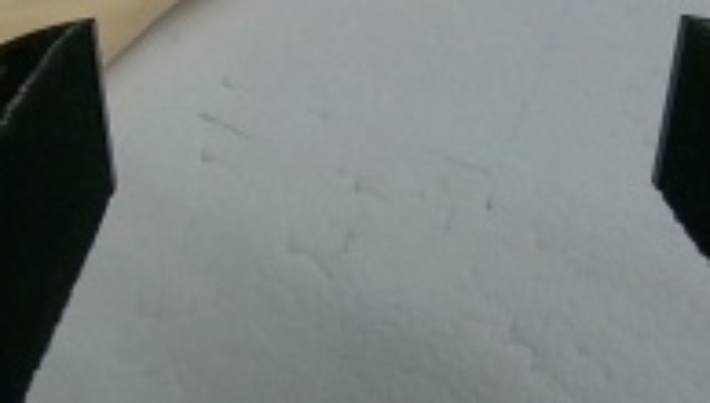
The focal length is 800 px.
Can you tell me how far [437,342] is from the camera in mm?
152

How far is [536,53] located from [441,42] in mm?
23

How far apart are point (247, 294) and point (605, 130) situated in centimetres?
8.7

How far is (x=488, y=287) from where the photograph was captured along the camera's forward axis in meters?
0.158

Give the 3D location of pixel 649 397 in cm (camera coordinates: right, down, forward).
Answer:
(5.2, 3.4, 14.7)

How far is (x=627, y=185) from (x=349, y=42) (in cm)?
7.2

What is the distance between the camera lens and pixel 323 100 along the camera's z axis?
7.18 inches

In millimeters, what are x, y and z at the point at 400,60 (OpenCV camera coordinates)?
(11, -34, 189)

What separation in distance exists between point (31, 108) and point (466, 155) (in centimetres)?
10.7

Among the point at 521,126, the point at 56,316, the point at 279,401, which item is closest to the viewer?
the point at 56,316

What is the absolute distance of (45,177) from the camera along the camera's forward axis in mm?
91

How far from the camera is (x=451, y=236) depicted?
164mm

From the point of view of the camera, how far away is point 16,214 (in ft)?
0.276

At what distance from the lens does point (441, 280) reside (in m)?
0.159

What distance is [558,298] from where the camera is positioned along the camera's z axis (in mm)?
157

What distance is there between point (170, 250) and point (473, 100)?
7.6 cm

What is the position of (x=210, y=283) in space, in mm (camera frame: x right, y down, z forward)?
(-28, 16, 157)

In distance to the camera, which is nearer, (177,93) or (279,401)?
(279,401)

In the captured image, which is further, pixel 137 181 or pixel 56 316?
pixel 137 181

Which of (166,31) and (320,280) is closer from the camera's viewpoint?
(320,280)

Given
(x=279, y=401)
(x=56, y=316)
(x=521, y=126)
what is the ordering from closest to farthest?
(x=56, y=316)
(x=279, y=401)
(x=521, y=126)

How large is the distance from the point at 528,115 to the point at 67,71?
113mm

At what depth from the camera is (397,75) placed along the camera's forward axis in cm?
18.7
